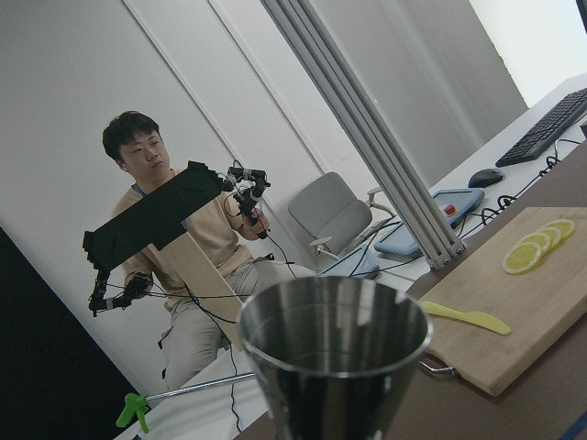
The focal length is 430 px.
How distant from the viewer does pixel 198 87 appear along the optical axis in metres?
2.505

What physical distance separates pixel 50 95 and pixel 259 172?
5.185 ft

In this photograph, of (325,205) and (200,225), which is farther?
(325,205)

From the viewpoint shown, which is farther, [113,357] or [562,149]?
[113,357]

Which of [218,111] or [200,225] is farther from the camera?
[218,111]

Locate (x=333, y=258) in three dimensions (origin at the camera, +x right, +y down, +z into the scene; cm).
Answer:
(22.2, 20.1, 240.4)

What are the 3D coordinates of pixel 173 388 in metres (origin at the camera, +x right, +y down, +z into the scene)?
(-0.395, 0.545, 1.400)

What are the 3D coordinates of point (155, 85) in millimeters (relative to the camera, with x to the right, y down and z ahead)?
(-789, -779, 2430)

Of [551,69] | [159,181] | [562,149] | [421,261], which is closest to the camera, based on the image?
[421,261]

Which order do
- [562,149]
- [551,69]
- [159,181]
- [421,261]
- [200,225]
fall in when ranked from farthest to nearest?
[551,69]
[200,225]
[159,181]
[562,149]
[421,261]

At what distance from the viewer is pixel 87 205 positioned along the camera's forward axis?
7.645 feet

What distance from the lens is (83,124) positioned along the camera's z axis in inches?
91.26

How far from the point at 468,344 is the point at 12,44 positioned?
260.0cm

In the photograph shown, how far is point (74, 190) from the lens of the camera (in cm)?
231.0

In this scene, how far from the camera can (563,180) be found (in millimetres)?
779

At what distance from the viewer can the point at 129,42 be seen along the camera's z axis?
238.1 centimetres

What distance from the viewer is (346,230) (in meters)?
2.556

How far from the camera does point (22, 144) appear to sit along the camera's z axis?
2.226 metres

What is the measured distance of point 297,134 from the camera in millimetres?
2704

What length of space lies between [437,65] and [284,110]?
3.148 ft

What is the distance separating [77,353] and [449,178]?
2040mm

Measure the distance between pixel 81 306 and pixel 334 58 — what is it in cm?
215.3

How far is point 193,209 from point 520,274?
910 millimetres
